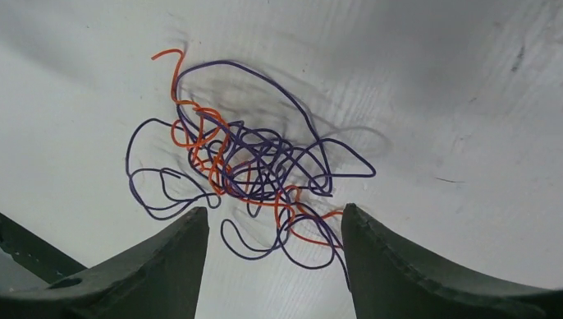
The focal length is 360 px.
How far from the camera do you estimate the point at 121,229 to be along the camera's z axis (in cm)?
36.4

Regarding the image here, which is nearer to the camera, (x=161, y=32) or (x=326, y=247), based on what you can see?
(x=161, y=32)

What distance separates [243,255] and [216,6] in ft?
0.638

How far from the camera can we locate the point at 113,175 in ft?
1.040

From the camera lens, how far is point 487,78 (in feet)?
0.518

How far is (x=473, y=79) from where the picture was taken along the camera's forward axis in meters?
0.160

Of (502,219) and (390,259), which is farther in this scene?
(502,219)

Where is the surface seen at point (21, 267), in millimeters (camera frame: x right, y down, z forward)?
(-433, 180, 576)

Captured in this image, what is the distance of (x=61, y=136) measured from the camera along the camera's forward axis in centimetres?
32.1

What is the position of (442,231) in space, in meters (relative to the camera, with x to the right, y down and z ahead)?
(0.094, 0.042, 0.206)

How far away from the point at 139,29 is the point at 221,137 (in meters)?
0.085

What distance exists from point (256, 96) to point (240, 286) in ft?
0.633

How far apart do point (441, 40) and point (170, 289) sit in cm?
14.8

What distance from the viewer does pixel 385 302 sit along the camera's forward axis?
88 mm

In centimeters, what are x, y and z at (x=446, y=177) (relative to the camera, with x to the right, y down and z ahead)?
(8.8, 0.9, 18.9)

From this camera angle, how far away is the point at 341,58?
18.0 cm

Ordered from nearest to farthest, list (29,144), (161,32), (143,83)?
1. (161,32)
2. (143,83)
3. (29,144)

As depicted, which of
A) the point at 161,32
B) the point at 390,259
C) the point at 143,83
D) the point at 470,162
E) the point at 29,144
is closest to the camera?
the point at 390,259

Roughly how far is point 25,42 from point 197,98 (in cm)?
15.9

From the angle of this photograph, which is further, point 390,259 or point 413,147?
point 413,147

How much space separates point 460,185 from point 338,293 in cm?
13.3

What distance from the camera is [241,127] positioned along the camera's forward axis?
0.712ft

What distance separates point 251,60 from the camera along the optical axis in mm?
202
